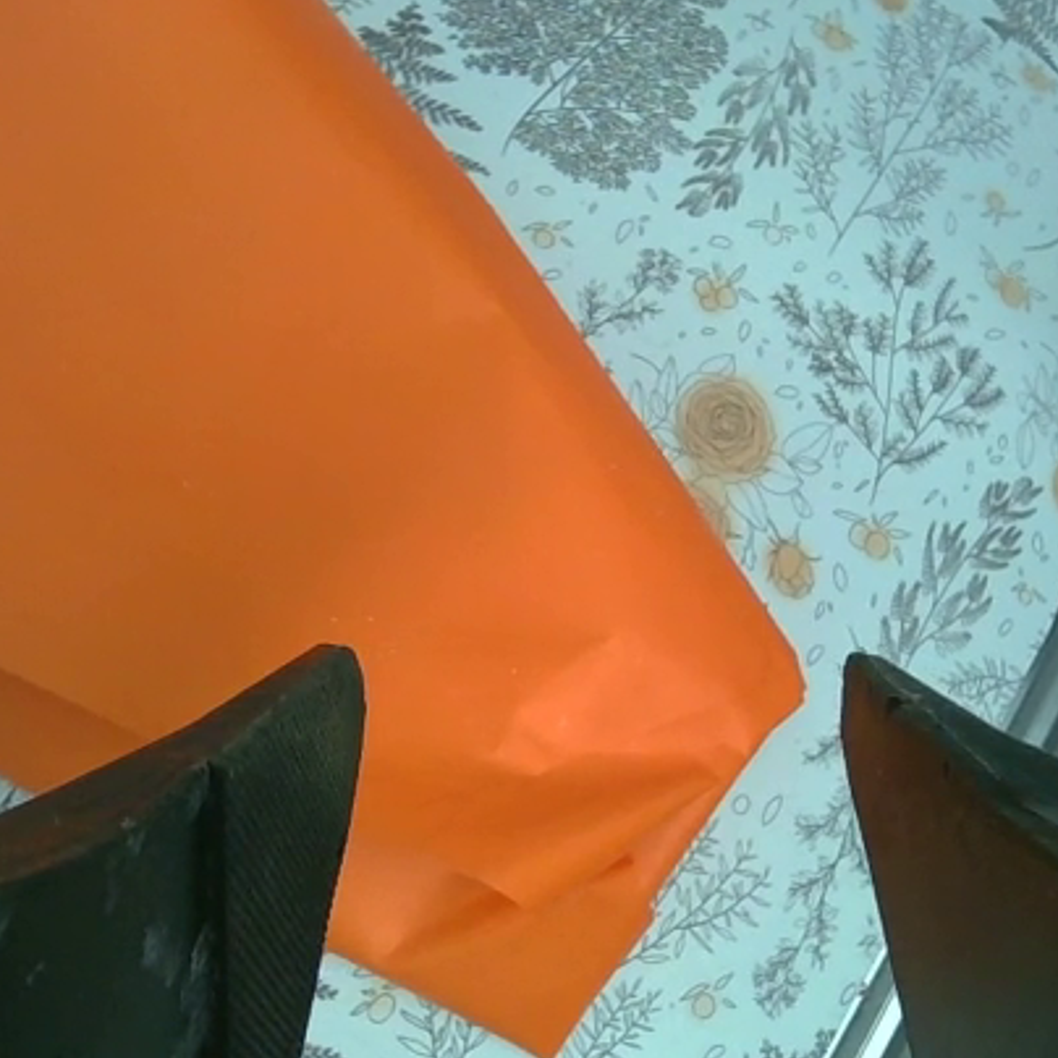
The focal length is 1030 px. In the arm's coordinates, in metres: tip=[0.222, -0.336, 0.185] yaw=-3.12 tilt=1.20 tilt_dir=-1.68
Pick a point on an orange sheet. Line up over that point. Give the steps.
Orange sheet: pixel (171, 383)
Where the gripper would land: (448, 755)
Error right in the image ~ -0.076 m
Error up in the image ~ 0.089 m
Image right, in the arm's axes = (cos(yaw), sin(yaw)) = (cos(-3.12), sin(-3.12)) = (-1.000, -0.022)
Image up, in the arm's axes = (-sin(yaw), cos(yaw)) = (0.022, -1.000)
Move = error right * image right + error up * image up = -0.076 * (-1.000, -0.022) + 0.089 * (0.022, -1.000) = (0.078, -0.087) m
Goal = tip + move = (0.222, -0.336) + (0.078, -0.087) = (0.300, -0.423) m
Length of the move = sqrt(0.078**2 + (-0.087)**2) = 0.117 m
Lined up to begin with (within 0.02 m)? 0.117 >= 0.02, so no
